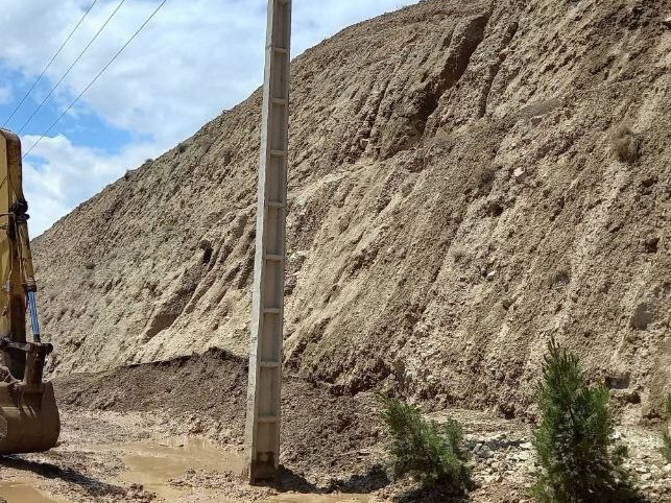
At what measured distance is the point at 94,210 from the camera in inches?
1822

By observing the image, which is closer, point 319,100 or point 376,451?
point 376,451

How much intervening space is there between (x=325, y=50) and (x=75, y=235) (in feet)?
62.3

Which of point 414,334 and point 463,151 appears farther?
point 463,151

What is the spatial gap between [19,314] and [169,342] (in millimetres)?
12333

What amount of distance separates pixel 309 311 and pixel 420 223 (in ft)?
11.2

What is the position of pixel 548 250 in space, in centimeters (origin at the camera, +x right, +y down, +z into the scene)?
(355, -1, 1403)

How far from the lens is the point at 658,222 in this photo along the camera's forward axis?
1233cm

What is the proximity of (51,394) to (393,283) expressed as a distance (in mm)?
7157

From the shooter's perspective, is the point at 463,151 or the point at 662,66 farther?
the point at 463,151

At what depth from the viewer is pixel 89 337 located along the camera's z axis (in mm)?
32238

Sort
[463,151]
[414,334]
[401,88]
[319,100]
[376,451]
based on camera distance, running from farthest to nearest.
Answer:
[319,100] > [401,88] > [463,151] > [414,334] > [376,451]

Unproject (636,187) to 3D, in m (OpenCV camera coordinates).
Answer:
(4.73, -1.01, 13.15)

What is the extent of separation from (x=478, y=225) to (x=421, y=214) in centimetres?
225

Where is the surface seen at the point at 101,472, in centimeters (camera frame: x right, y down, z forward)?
(-361, 342, 1341)

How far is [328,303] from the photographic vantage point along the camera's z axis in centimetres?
1913

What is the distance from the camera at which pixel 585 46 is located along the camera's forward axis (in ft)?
58.0

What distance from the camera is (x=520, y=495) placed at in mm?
9546

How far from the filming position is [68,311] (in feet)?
122

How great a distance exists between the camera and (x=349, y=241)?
2050 cm

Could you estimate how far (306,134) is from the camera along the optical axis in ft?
93.9

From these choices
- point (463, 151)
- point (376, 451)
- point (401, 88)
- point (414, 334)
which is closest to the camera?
point (376, 451)

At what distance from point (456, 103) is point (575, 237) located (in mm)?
8751
